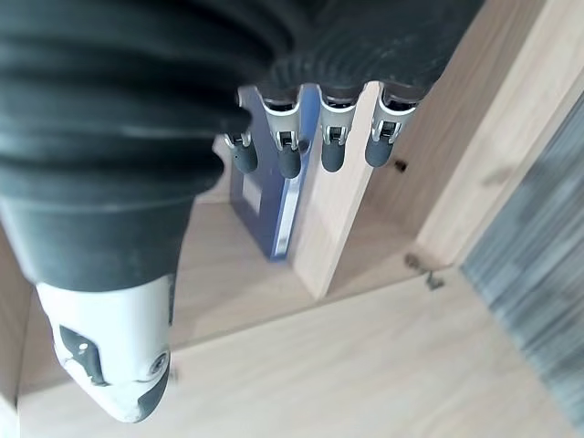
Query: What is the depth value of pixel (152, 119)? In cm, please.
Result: 4.6 cm
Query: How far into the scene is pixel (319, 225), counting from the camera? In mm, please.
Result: 449 mm
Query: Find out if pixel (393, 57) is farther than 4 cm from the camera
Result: yes
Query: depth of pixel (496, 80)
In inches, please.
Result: 21.2 in
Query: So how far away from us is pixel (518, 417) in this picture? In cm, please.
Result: 47.9 cm
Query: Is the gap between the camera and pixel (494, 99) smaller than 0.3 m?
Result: no
